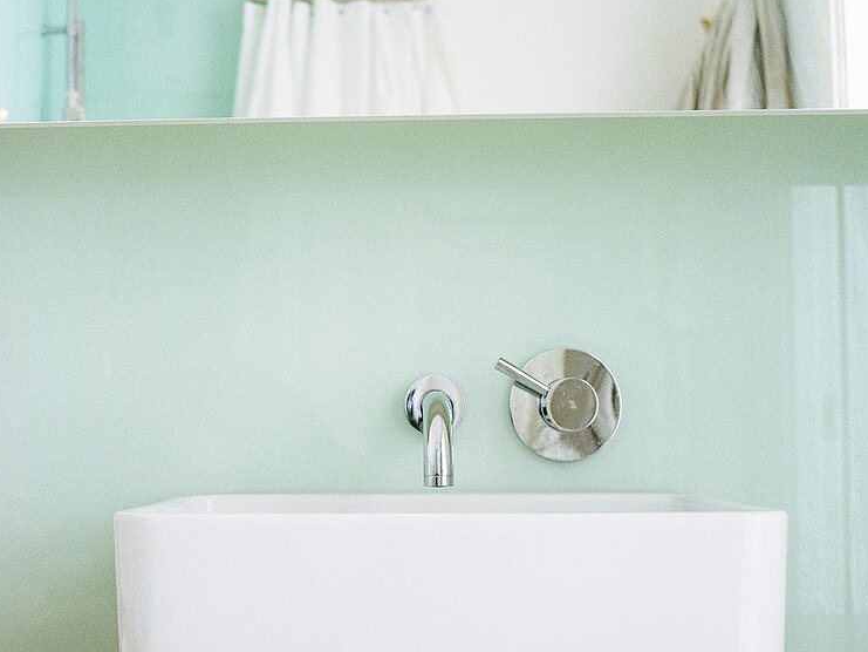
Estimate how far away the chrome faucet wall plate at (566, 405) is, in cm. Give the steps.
Edges: (508, 404), (621, 404)
True size ≈ 12.6 cm
Size in pixels = 621 - 508 = 113 px
Focal length ≈ 1200 px
Depth = focal length * true size / size in pixels = 1200 * 12.6 / 113 = 133.8 cm
